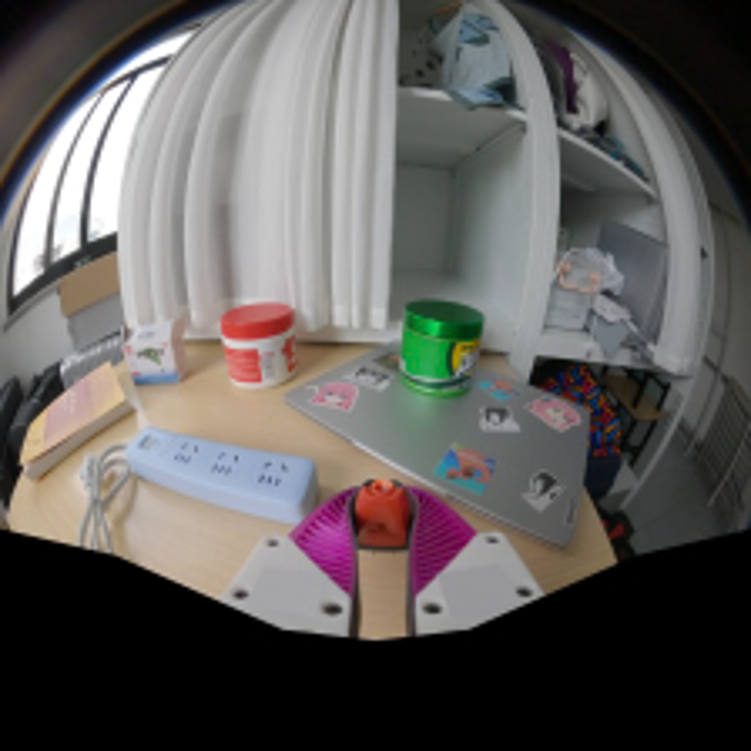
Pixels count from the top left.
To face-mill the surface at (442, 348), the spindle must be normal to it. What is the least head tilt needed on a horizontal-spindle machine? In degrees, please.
roughly 0 deg
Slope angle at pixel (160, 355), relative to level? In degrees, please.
roughly 87 deg
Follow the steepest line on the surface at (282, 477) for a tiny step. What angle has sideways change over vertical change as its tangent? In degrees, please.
roughly 88 deg
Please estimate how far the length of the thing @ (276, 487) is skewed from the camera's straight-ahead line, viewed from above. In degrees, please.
roughly 87 deg
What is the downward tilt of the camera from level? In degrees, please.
roughly 29 deg
